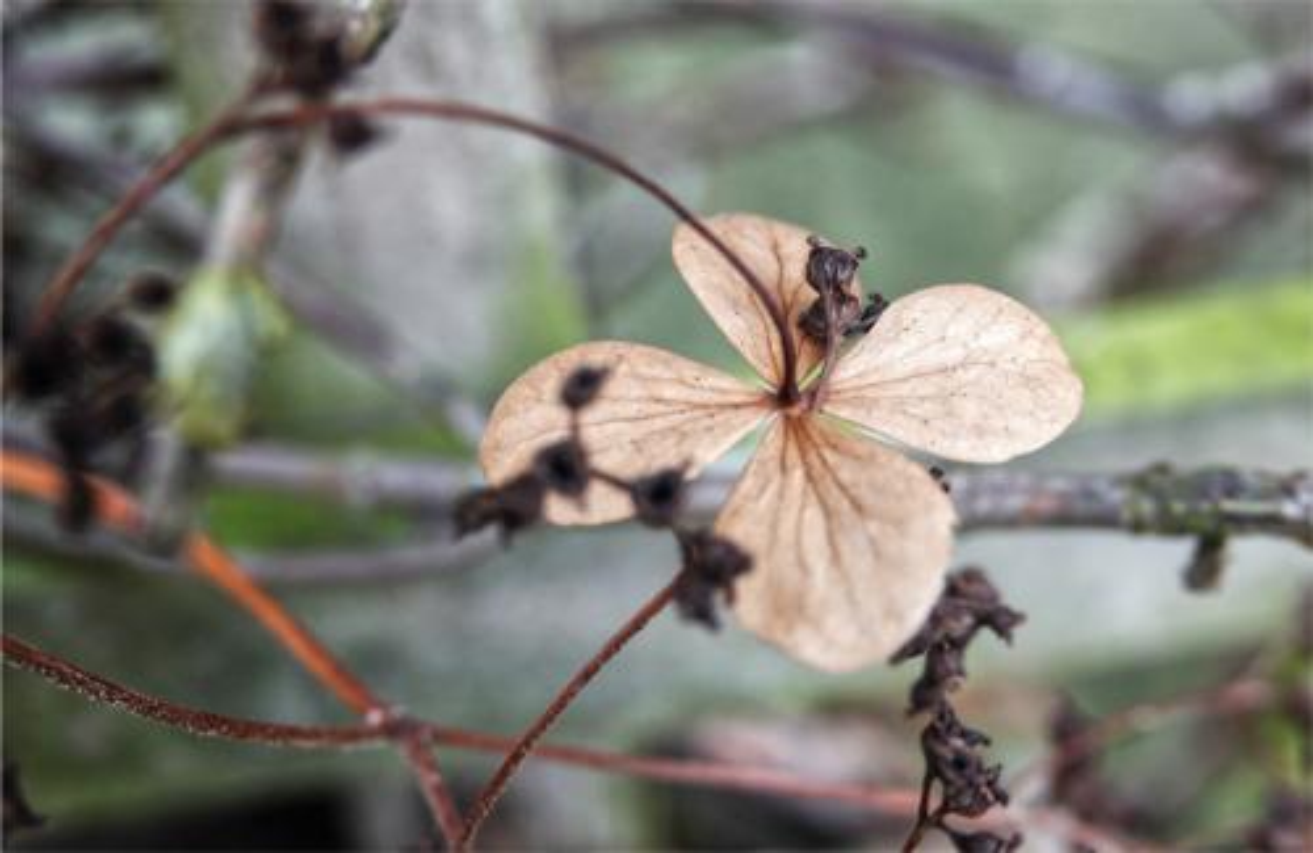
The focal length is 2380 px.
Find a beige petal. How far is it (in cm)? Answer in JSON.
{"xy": [621, 421], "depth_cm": 13.9}
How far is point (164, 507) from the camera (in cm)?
18.6
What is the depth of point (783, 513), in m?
0.135
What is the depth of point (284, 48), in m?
0.170
